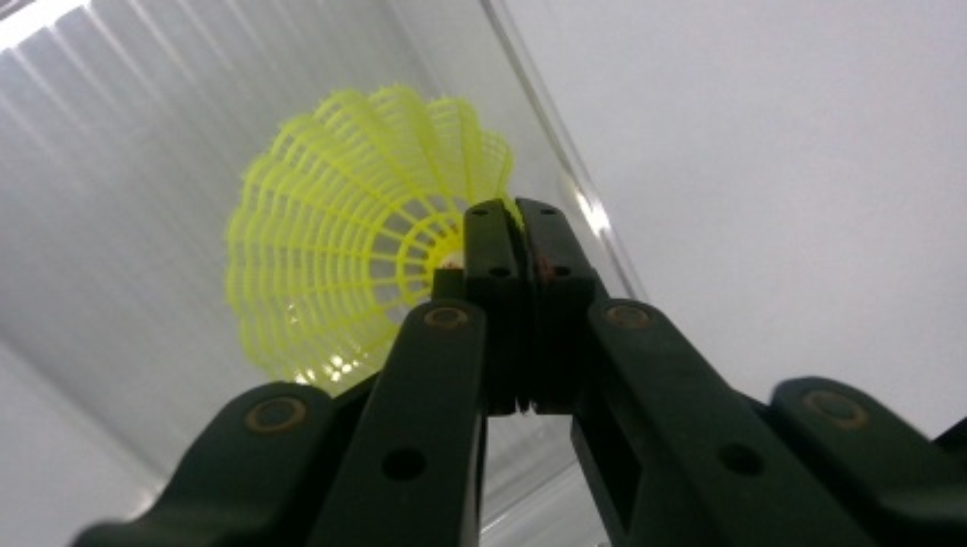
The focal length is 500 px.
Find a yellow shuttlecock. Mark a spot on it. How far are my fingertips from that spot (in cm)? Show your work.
Where the fingertips would meet: pixel (505, 252), depth ≈ 10.8 cm
Yellow shuttlecock: pixel (368, 178), depth ≈ 14.2 cm
Ahead = object depth − fingertip depth = 14.2 − 10.8 = 3.4 cm
Right of the fingertips ≈ -3.8 cm
Down from the fingertips ≈ -2.3 cm
Straight-line distance = √(ahead² + right² + down²) = √(3.4² + (-3.8)² + (-2.3)²) = 5.6 cm
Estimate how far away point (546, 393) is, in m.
0.089
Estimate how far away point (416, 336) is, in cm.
7.5
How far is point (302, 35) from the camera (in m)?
0.139
